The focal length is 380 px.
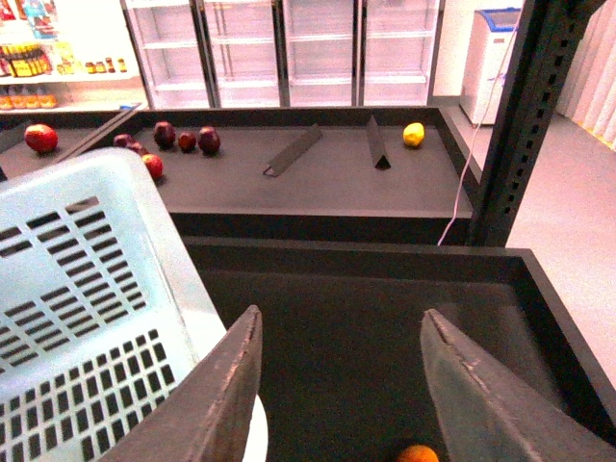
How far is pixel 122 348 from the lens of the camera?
39.8cm

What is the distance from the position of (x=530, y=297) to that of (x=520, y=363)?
12.7 centimetres

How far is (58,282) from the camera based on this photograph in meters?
0.35

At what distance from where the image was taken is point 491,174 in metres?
0.69

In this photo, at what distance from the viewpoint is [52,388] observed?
37.5cm

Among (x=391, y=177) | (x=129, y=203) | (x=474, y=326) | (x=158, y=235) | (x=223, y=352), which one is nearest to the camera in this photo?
(x=223, y=352)

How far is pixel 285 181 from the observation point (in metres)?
1.10

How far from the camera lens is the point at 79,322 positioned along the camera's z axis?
0.39 meters

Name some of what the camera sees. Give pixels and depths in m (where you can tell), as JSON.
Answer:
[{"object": "black upright post", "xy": [515, 126], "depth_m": 0.619}, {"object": "orange fruit", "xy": [416, 452]}]

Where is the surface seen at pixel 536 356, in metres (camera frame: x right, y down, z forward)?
(0.366, 0.194, 0.609)

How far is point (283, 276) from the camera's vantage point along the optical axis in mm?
785

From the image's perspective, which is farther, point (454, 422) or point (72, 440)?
point (72, 440)

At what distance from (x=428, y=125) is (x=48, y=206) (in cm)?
132.9

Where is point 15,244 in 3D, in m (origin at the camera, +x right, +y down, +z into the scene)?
(-0.252, 0.008, 0.327)

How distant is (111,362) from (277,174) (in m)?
0.81

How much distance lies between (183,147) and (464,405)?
4.464 ft

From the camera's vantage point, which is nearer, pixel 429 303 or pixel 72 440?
pixel 72 440

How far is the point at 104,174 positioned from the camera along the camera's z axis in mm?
316
